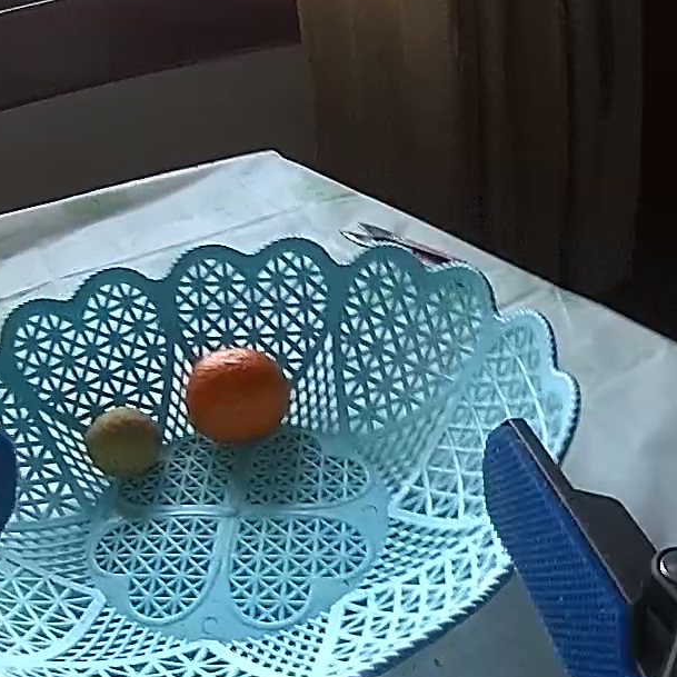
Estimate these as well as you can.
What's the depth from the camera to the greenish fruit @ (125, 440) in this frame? Roughly 23.9 centimeters from the viewpoint.
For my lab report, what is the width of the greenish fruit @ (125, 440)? Just about 2.8 centimeters.
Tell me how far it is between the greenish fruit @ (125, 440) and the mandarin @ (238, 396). Around 4.4 centimeters.
